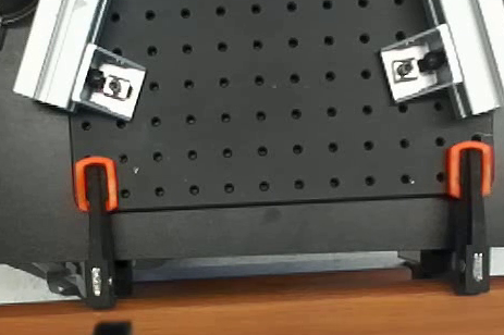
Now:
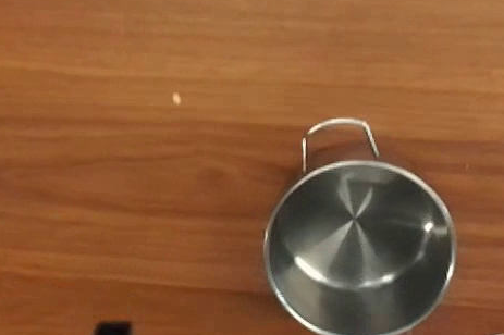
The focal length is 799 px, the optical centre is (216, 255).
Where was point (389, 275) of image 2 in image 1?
out of view
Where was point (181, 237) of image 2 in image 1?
out of view
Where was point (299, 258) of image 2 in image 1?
out of view
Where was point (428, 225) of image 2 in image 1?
out of view
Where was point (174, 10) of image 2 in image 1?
out of view
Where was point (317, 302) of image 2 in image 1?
out of view
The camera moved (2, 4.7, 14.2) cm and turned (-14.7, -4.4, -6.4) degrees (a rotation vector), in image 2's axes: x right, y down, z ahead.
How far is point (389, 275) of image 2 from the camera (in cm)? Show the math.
Match in image 1: out of view, so can't triangulate
Depth ~ 46.7 cm
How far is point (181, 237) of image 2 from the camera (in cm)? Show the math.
Match in image 1: out of view, so can't triangulate
Depth ~ 48.8 cm
